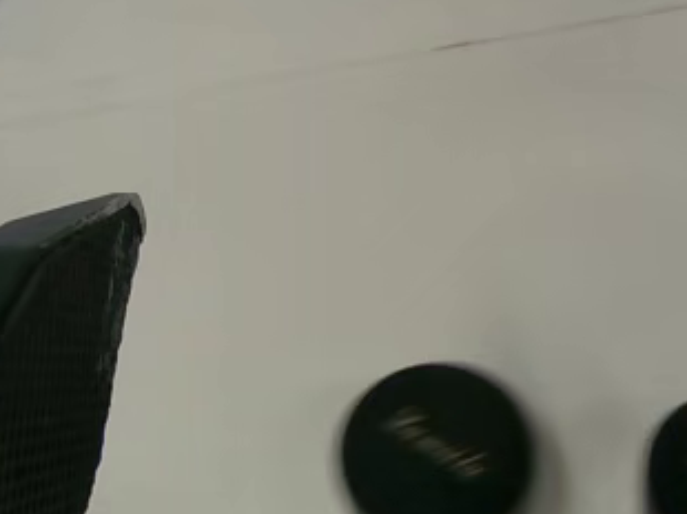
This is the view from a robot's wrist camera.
* **pixel (x=368, y=406) depth estimate:** 24.1 cm.
* **farther from camera (pixel (x=473, y=391) vs pixel (x=83, y=473)):** Pixel (x=473, y=391).
* **pixel (x=404, y=391) camera depth:** 24.2 cm.
* **pixel (x=530, y=455) vs pixel (x=98, y=286) closest:** Pixel (x=98, y=286).
* **pixel (x=49, y=271) camera distance:** 7.6 cm.
